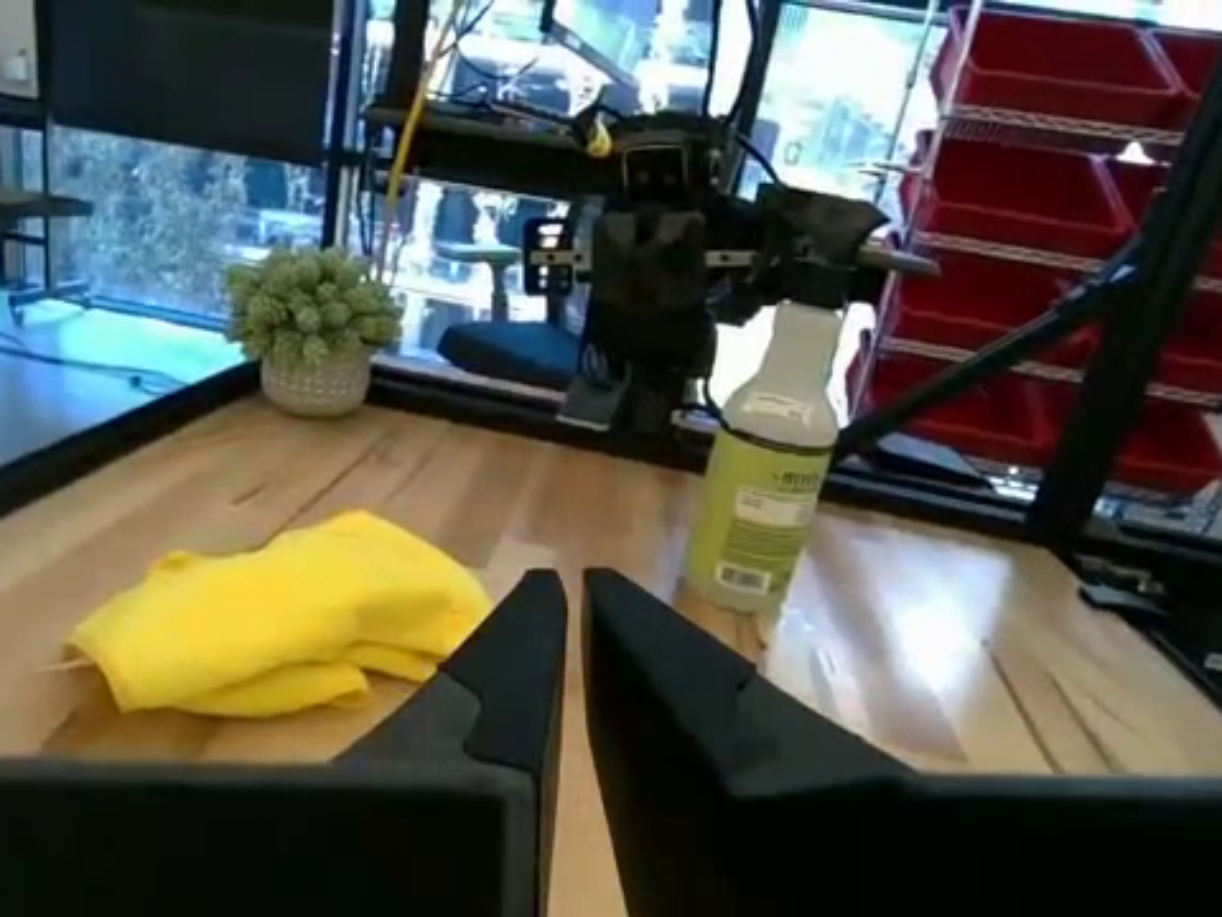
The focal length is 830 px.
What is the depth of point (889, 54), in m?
2.920
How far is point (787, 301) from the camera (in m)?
0.479
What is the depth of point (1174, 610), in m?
0.697
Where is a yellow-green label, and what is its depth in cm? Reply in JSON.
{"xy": [765, 480], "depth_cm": 47.3}
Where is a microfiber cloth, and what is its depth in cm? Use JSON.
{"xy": [250, 635], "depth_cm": 33.6}
